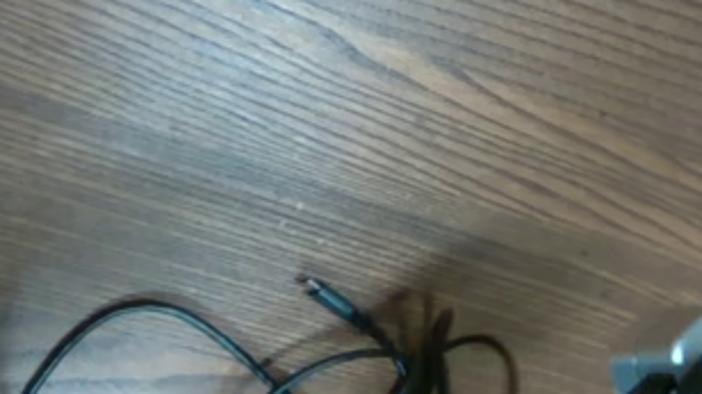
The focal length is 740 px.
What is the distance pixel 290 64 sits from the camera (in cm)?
32.9

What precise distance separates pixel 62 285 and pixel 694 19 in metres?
0.337

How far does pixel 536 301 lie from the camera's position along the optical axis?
391 mm

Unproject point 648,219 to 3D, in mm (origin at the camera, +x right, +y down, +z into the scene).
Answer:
(160, 13, 406)

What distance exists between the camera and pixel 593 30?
14.81 inches

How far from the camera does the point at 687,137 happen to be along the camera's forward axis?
0.405m

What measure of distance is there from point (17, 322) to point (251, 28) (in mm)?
161

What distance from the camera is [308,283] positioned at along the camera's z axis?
347 mm

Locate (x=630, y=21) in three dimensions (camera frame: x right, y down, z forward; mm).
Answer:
(139, -87, 382)

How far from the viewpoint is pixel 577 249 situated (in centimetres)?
39.4

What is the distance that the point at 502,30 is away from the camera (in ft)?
1.180

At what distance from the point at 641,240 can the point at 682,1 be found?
125mm

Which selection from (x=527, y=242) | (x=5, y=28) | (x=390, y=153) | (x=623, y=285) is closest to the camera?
(x=5, y=28)

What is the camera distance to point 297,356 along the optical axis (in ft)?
1.153

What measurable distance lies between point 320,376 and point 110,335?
10.2 centimetres

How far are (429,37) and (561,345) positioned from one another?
0.179m

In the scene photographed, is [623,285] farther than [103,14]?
Yes

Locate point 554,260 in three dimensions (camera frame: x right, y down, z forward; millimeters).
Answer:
(106, 34, 391)

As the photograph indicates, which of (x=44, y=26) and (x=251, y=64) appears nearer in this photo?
(x=44, y=26)

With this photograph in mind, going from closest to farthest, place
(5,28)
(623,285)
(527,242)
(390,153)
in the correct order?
1. (5,28)
2. (390,153)
3. (527,242)
4. (623,285)

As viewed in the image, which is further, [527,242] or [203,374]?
[527,242]

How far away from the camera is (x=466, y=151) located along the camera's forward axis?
36.4 centimetres

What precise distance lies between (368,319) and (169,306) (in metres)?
0.096
